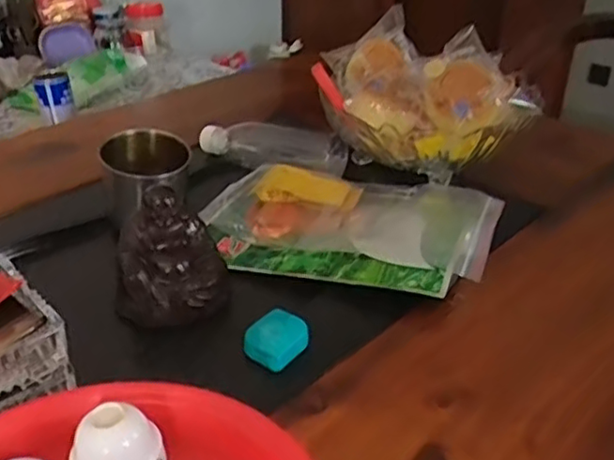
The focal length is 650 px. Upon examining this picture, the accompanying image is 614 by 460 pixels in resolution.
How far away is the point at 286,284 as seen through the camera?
56.9 cm

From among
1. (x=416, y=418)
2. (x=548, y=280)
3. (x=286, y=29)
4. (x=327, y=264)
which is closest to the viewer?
(x=416, y=418)

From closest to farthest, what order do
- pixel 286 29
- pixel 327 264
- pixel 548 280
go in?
pixel 327 264 → pixel 548 280 → pixel 286 29

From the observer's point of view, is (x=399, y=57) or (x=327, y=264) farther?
(x=399, y=57)

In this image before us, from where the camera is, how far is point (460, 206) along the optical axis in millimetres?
647

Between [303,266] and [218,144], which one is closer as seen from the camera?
[303,266]

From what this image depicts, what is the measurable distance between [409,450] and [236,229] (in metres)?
0.282

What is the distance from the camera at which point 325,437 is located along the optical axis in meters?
0.422

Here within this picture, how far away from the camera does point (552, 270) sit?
94.6cm

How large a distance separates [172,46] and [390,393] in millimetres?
1372

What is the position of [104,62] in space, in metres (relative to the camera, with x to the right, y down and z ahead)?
(-0.433, -0.359, 1.396)

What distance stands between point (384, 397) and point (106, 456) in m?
0.185

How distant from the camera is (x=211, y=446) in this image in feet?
1.310

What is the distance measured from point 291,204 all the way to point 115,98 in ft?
3.138

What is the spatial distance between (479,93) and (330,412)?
331 mm

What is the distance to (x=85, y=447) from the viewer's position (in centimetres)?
37.4

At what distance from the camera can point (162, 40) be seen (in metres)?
1.658

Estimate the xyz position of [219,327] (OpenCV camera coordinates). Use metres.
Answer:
(-0.072, 0.080, 0.535)

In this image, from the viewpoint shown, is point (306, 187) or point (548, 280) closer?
point (306, 187)

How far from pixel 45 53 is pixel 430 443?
1.368 metres

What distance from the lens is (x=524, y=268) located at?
0.968 metres

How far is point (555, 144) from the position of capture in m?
0.797

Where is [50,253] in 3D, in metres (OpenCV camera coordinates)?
(-0.256, 0.024, 0.651)
